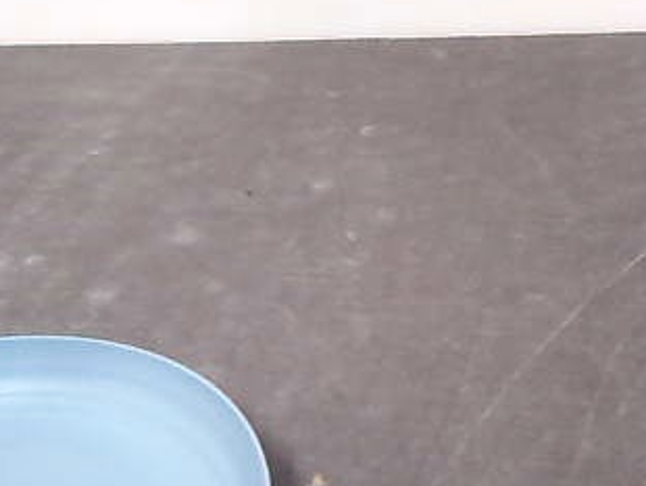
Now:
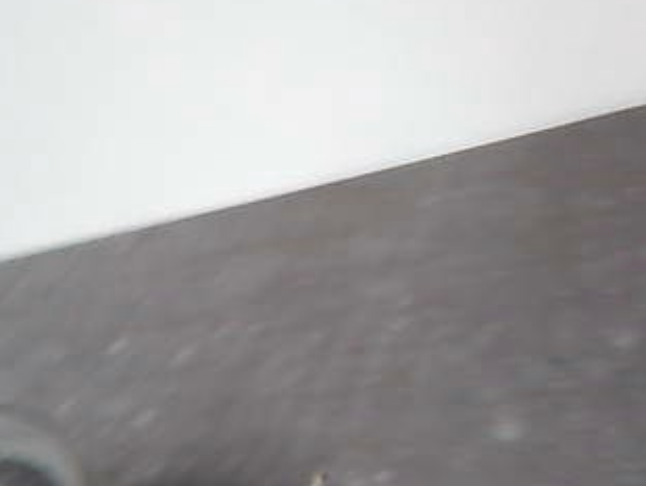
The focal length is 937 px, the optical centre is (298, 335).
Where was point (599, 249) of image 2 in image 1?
[319, 123]
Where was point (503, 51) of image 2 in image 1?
out of view
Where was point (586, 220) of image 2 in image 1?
[312, 103]
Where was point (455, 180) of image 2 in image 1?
[191, 61]
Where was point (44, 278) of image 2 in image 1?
out of view
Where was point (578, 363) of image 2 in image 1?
[275, 197]
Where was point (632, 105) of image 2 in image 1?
[376, 38]
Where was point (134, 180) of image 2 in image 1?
out of view
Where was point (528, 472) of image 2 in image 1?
[199, 270]
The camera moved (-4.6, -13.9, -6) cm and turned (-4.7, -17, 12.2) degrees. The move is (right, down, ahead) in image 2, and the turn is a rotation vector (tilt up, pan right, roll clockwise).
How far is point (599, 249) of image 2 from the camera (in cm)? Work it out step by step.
Same point in image 1: (319, 123)
Lens distortion: small
With the camera's turn undone = (319, 123) rotated by (4.7, 17, -12.2) degrees = (551, -2)
Disparity in y = -2 - 249 = -251 px
Pixels from centre = -2 - 335 = -337 px
Depth = (focal length × move down - pixels from centre × move ahead) / disparity = (937 × (-13.9) - (-337) × (-6)) / (-251) = (-13024.3 - 2022) / (-251) = -15046.3 / (-251) = 59.9 cm
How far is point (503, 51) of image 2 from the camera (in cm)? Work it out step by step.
Same point in image 1: out of view, so can't triangulate
Estimated depth ≈ 71.9 cm
